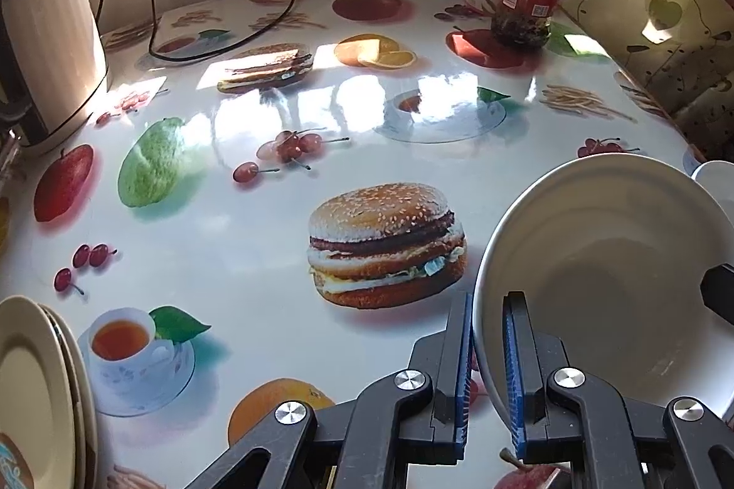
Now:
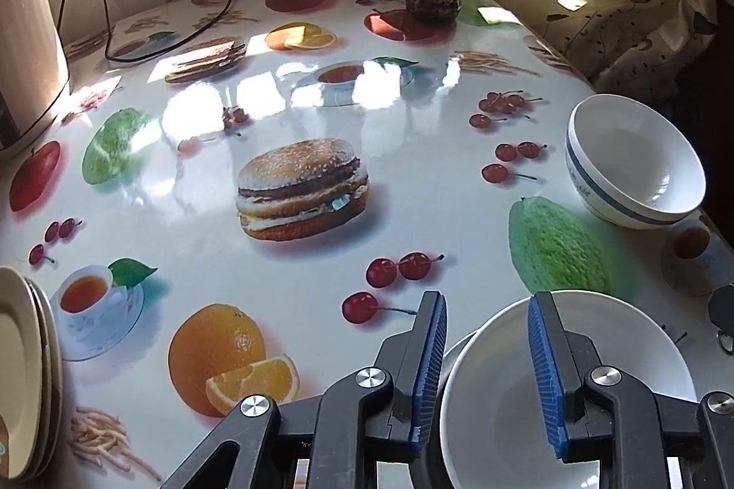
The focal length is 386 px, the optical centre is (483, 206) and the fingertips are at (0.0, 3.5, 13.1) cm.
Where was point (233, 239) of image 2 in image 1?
[303, 300]
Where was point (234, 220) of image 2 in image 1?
[305, 277]
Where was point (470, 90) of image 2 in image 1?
[566, 134]
